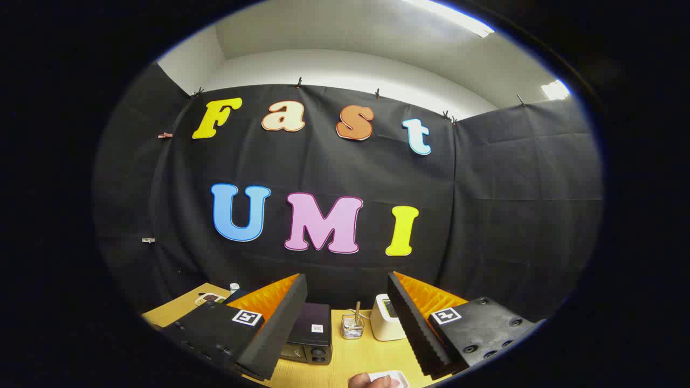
which nearer point (386, 196) vs the white boxy appliance at (385, 318) - The white boxy appliance at (385, 318)
camera range to point (352, 250) - 0.827 m
point (373, 325) distance to camera - 0.503 m
